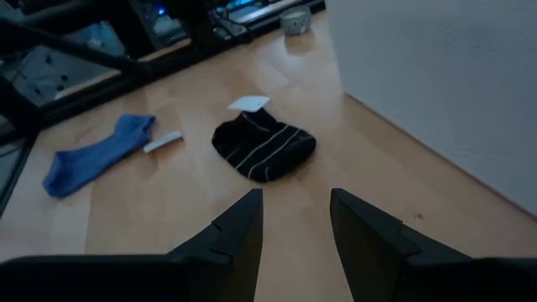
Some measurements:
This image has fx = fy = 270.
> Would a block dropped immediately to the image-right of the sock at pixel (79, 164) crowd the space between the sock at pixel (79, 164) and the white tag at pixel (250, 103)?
Yes.
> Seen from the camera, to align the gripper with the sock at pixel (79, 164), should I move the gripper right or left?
Left.
